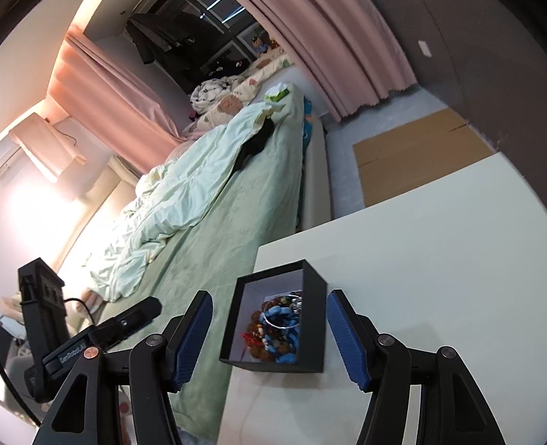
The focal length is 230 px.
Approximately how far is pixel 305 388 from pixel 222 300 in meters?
0.231

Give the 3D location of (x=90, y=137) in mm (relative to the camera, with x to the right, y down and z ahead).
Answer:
(-2062, -1011, 1865)

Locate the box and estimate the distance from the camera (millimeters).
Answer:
(313,316), 220 millimeters

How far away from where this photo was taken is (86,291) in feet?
3.263

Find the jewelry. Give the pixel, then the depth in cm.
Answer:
(276, 329), 23.1 cm

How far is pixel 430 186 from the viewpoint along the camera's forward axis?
0.257 meters

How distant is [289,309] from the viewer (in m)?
0.246

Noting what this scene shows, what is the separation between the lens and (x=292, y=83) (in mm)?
1377

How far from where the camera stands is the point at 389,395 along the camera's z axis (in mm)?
46

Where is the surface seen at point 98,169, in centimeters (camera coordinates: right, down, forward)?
(-186.1, -60.5, 189.3)

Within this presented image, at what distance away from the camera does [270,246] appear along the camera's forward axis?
40.0 cm

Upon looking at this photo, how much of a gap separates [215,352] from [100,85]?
234.3 centimetres

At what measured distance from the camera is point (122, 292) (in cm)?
79.2

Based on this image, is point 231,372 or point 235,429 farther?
point 231,372

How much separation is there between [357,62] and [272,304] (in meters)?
1.519

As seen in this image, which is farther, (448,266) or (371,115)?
(371,115)

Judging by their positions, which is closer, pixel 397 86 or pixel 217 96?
pixel 397 86

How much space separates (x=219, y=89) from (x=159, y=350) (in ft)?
6.868

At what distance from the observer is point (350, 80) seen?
4.066 ft
